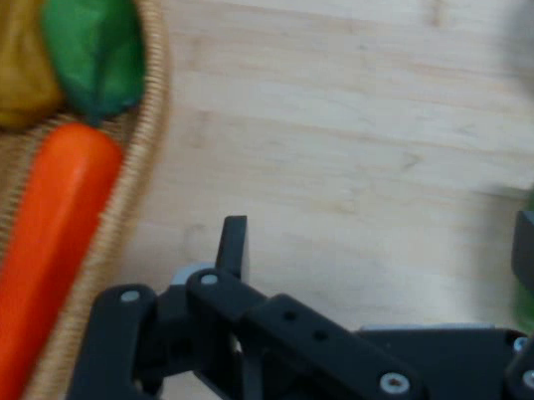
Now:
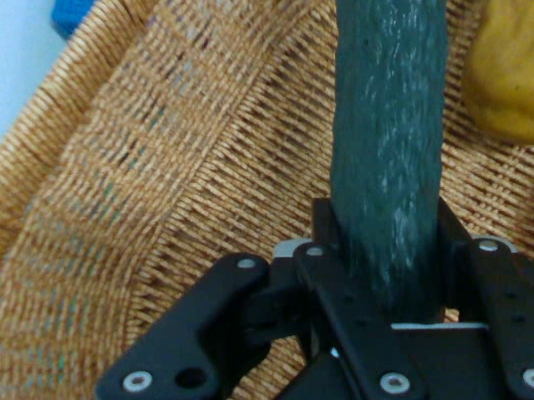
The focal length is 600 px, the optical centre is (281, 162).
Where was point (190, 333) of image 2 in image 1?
on the gripper
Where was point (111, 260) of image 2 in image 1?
out of view
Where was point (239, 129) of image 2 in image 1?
out of view
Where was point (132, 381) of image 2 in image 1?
on the gripper
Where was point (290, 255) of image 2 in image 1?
on the gripper
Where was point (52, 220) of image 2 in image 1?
out of view
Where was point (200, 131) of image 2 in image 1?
out of view
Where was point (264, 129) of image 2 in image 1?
out of view
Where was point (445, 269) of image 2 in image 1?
out of view
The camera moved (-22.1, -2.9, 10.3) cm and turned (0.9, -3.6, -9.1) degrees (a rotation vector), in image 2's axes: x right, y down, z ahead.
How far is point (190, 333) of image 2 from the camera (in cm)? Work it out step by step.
In image 1: it moves with the camera, so can't triangulate
Depth by eye ≈ 11.5 cm
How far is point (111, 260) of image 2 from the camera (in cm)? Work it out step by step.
In image 1: out of view, so can't triangulate
Depth by eye ≈ 26.3 cm
